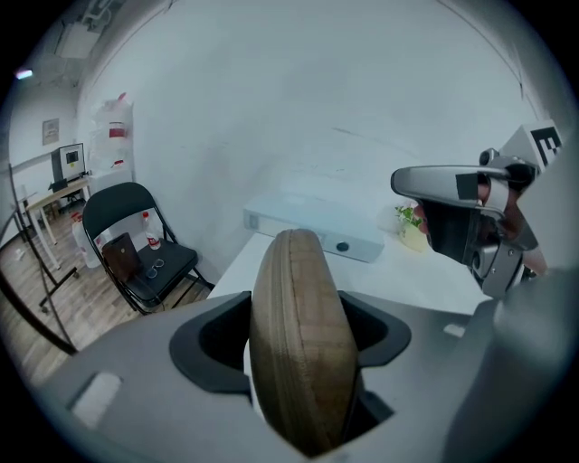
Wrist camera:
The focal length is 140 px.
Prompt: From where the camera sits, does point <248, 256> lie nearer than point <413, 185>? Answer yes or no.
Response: no

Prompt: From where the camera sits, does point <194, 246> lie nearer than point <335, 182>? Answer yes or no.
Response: no

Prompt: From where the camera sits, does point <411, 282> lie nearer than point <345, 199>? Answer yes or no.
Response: yes

